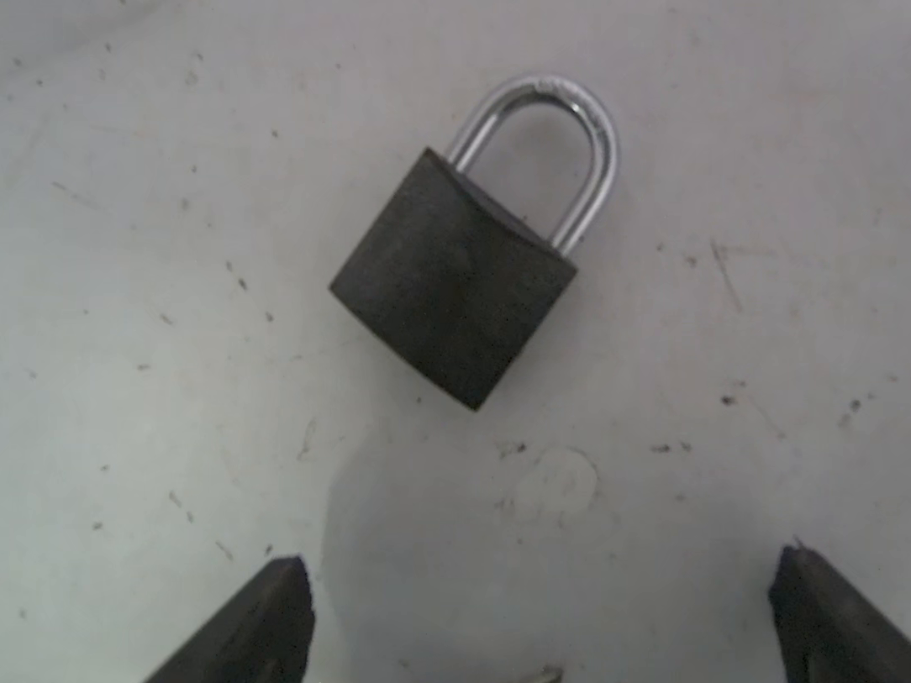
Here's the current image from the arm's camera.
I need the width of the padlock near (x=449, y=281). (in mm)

Around 31 millimetres, I'd say.

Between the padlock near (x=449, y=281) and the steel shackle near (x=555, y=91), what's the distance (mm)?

Roughly 35 millimetres.

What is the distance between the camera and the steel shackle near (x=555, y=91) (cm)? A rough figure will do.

I'd say 10 centimetres.

